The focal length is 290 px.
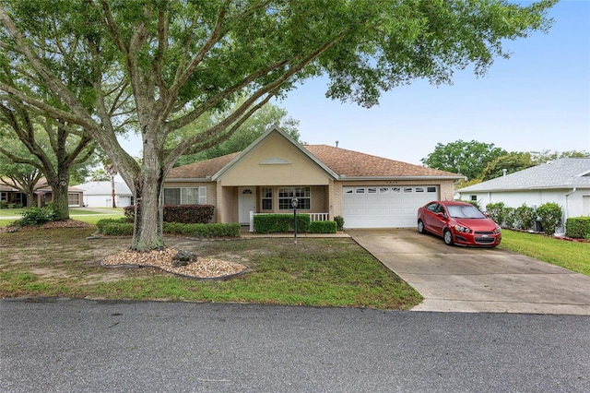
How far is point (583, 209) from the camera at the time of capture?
1254 cm

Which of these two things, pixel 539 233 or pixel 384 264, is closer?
pixel 384 264

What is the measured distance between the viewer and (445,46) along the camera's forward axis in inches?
276

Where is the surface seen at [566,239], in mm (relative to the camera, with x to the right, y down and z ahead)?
(11167, 1763, 11758)

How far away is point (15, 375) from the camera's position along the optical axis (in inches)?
109

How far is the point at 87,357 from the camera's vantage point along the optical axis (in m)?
3.11

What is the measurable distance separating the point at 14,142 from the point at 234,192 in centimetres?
2963

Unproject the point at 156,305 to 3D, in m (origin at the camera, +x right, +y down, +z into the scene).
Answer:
(-2.27, 1.79, 4.68)

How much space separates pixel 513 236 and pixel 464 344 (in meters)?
12.0

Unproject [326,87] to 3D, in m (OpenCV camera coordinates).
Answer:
(1.13, -3.87, 10.13)

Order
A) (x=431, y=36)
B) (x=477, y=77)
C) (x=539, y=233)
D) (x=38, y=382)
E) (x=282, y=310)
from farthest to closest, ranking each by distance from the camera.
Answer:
(x=539, y=233), (x=477, y=77), (x=431, y=36), (x=282, y=310), (x=38, y=382)

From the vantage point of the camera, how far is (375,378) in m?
2.78

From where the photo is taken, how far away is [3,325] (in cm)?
391

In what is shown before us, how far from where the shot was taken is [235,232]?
1196cm

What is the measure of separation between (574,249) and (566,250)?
52cm

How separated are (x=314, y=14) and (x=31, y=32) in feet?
29.2

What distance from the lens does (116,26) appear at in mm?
6629

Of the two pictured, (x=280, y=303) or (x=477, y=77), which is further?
(x=477, y=77)

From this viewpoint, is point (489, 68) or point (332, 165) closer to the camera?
point (489, 68)

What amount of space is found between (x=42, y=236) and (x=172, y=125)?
30.8 feet

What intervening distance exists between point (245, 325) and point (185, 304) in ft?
4.49

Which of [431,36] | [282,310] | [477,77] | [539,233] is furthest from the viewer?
[539,233]

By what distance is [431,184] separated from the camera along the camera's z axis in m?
14.8
